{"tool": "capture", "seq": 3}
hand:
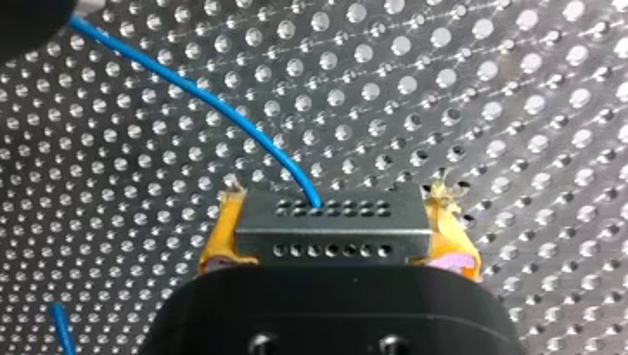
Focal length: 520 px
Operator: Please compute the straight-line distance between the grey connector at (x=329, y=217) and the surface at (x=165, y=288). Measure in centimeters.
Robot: 30.0 cm
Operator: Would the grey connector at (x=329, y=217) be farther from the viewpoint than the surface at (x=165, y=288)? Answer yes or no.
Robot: No
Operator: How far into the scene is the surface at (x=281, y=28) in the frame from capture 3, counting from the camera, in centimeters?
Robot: 28.3 cm
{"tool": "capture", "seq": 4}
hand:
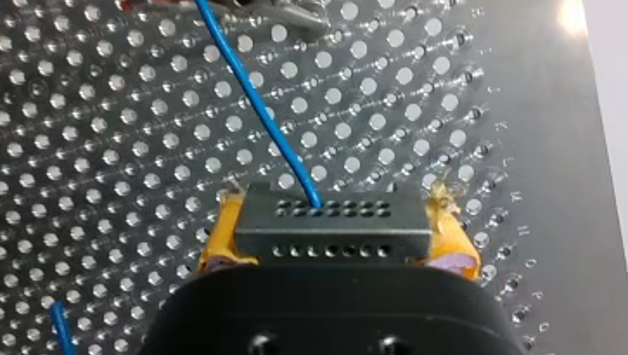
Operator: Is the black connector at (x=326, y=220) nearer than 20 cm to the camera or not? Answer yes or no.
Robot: Yes
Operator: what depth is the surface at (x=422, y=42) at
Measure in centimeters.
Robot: 27.3 cm
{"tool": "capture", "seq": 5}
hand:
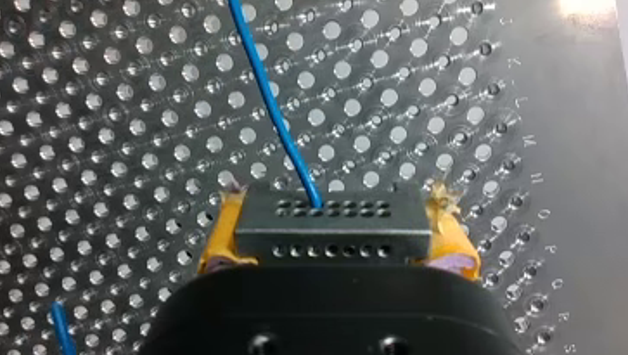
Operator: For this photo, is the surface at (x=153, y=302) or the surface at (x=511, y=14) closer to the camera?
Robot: The surface at (x=511, y=14)
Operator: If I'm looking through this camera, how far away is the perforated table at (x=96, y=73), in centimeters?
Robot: 29.4 cm
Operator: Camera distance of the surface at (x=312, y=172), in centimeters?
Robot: 28.6 cm
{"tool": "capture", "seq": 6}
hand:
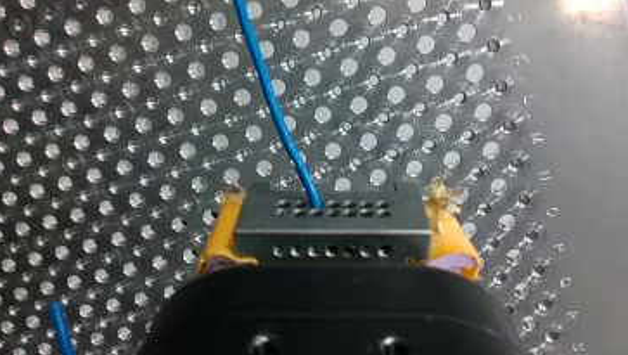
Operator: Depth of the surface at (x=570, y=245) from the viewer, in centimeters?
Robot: 27.0 cm
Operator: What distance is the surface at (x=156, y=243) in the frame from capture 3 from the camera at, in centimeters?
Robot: 37.0 cm
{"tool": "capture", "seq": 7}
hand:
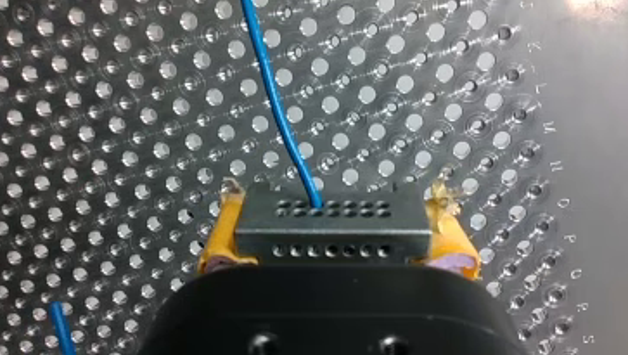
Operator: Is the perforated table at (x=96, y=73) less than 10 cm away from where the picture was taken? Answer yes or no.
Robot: No
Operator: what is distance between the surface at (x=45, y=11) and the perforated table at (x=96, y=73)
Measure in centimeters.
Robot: 4.2 cm
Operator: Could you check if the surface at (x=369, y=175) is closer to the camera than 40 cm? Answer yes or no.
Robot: Yes
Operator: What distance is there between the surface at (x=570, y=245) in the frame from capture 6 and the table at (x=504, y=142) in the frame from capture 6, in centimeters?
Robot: 6.5 cm
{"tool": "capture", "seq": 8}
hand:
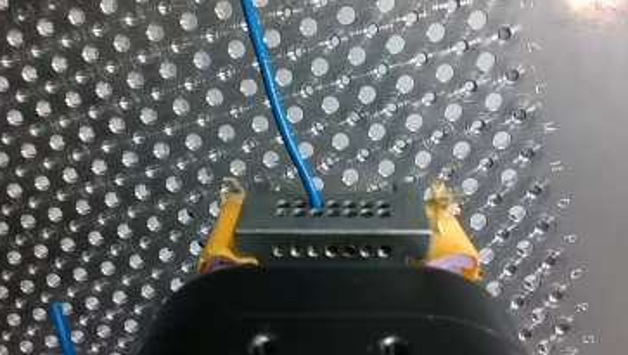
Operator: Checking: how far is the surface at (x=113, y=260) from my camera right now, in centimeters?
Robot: 32.1 cm
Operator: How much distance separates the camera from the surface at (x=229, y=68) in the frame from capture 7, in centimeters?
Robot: 27.8 cm
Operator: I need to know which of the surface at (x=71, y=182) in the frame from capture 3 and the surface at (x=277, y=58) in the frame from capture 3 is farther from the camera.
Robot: The surface at (x=71, y=182) in the frame from capture 3
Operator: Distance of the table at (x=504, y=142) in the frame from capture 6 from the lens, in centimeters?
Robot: 26.3 cm
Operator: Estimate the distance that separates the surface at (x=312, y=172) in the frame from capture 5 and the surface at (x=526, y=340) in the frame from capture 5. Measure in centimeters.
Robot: 15.3 cm
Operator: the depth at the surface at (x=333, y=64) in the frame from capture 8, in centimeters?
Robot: 26.7 cm
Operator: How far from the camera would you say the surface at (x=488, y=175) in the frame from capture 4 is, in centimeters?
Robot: 28.2 cm
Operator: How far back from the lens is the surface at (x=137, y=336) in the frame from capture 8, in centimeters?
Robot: 33.2 cm
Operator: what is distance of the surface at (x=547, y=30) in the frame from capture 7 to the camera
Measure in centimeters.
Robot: 24.5 cm
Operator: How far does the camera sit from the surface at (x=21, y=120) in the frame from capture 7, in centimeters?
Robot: 30.8 cm
